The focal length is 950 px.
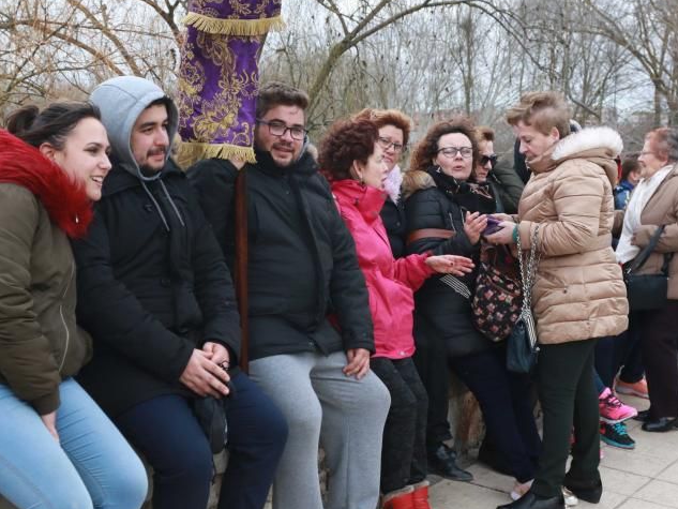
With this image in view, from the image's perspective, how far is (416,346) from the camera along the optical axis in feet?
14.5

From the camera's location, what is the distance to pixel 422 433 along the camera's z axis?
4171mm

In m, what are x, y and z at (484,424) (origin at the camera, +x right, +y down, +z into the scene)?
(0.79, 0.92, 5.12)

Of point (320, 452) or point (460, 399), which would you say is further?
point (460, 399)

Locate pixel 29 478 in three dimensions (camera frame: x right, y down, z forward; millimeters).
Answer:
(-831, 602, 2568)

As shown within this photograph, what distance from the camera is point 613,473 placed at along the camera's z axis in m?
5.01

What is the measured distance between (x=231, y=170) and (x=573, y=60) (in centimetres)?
1773

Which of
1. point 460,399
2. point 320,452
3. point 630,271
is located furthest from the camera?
point 630,271

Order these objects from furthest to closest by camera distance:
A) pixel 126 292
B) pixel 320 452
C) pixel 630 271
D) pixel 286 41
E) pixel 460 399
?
1. pixel 286 41
2. pixel 630 271
3. pixel 460 399
4. pixel 320 452
5. pixel 126 292

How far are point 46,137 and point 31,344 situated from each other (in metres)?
0.70

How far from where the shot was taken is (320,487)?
156 inches

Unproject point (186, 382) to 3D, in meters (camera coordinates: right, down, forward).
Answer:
(-0.49, 0.41, 3.08)

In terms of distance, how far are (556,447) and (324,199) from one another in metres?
1.57

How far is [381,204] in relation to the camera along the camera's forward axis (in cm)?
422

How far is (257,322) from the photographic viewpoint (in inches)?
139

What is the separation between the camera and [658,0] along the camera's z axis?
24.4m

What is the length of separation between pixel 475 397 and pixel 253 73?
6.87 ft

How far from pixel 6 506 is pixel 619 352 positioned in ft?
14.2

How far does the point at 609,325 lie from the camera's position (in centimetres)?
423

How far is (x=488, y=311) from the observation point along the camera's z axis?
4.36m

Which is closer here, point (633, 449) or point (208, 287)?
point (208, 287)

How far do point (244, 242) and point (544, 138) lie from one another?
5.27 ft
